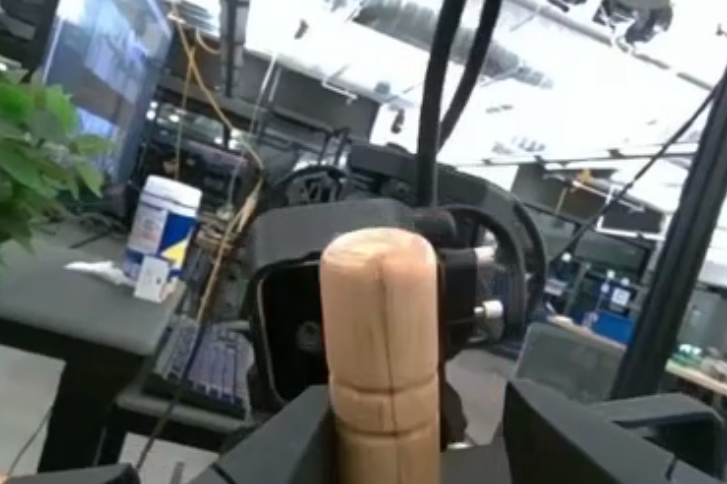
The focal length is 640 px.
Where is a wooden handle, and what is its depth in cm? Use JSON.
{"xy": [380, 300], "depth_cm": 8.6}
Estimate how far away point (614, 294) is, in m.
4.520
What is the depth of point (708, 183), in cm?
63.5
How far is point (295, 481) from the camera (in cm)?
7.3
